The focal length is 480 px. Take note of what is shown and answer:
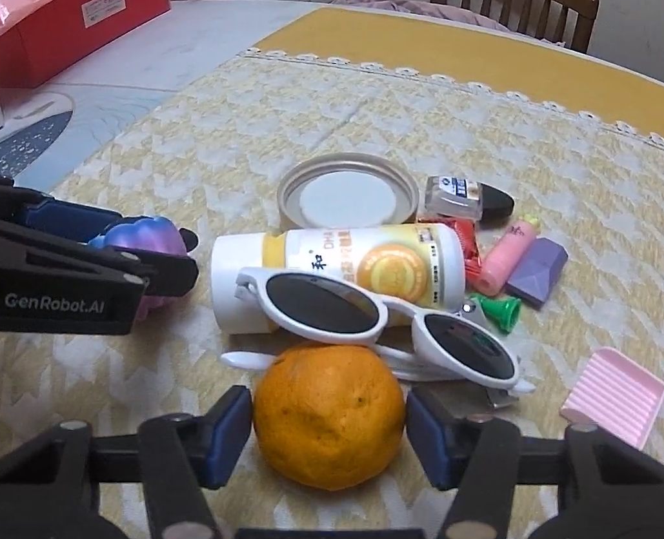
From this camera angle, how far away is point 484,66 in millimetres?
439

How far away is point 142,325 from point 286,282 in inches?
3.79

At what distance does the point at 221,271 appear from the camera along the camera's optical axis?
19.4 cm

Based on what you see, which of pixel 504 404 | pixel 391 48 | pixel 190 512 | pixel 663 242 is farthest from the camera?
pixel 391 48

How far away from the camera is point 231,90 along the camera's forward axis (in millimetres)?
407

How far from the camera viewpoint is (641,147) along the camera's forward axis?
0.342 metres

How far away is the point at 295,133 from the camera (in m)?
0.347

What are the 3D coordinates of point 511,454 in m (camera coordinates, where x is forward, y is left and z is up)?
(0.080, -0.033, -0.034)

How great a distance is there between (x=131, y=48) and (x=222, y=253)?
0.482 meters

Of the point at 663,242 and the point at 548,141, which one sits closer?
the point at 663,242

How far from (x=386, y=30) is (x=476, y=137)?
249mm

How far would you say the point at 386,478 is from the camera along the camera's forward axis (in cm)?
17.2

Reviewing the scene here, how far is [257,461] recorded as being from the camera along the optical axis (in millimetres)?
178

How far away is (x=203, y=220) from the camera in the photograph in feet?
0.923

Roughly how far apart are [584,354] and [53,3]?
0.634m

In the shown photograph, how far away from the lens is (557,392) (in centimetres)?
19.5

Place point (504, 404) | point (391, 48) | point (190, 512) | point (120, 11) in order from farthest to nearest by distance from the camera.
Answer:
point (120, 11) → point (391, 48) → point (504, 404) → point (190, 512)

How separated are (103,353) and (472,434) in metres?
0.185

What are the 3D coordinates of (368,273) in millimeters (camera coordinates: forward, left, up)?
(192, -15, -2)

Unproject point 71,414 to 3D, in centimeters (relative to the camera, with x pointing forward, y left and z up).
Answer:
(19.1, 12.0, -6.6)

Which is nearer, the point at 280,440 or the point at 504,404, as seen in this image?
the point at 280,440

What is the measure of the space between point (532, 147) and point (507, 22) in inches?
35.11
